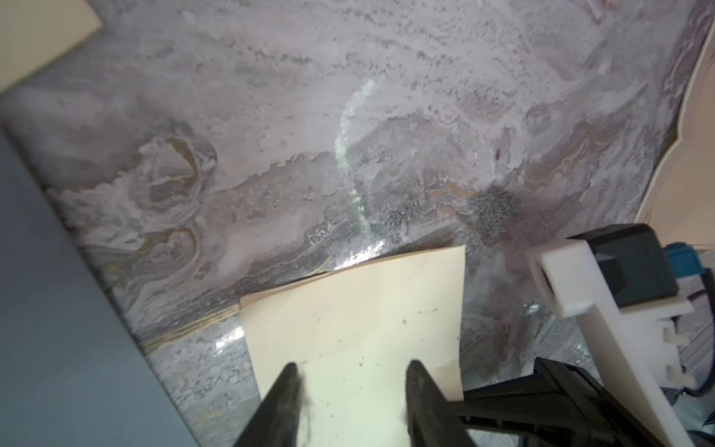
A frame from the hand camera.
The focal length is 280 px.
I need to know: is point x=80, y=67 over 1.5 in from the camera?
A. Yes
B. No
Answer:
A. Yes
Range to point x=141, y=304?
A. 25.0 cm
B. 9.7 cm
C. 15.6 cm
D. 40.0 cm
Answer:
B. 9.7 cm
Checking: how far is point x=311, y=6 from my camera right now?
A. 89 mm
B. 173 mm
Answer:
A. 89 mm
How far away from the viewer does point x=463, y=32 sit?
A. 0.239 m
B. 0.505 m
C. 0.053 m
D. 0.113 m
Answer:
D. 0.113 m
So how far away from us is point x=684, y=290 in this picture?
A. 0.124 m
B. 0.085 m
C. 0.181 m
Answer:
A. 0.124 m
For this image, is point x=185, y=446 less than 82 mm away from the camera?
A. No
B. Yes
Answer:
A. No
